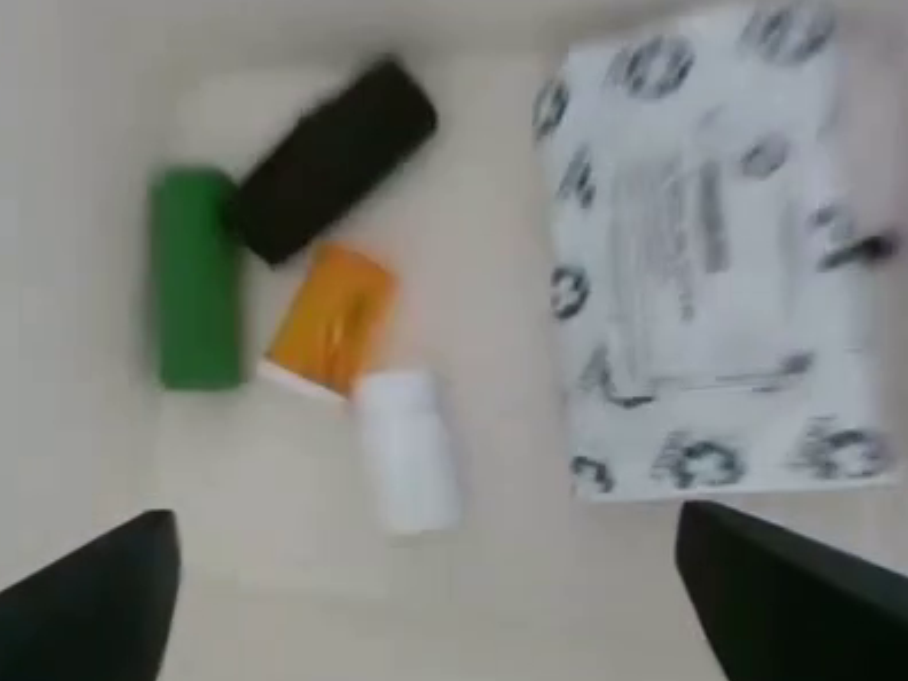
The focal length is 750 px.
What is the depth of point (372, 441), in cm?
35.0
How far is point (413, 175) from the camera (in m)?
0.350
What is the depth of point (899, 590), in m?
0.075
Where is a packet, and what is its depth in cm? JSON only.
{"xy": [714, 255], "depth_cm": 27.9}
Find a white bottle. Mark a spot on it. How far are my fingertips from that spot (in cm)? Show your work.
Where the fingertips would meet: at (423, 529), depth ~ 11.0 cm
White bottle: at (400, 448), depth ~ 34.9 cm
Ahead = object depth - fingertip depth = 34.9 - 11.0 = 23.9 cm
Right of the fingertips ~ 1.1 cm
Down from the fingertips ~ 0.4 cm
Straight-line distance = sqrt(ahead**2 + right**2 + down**2) = sqrt(23.9**2 + 1.1**2 + 0.4**2) = 23.9 cm
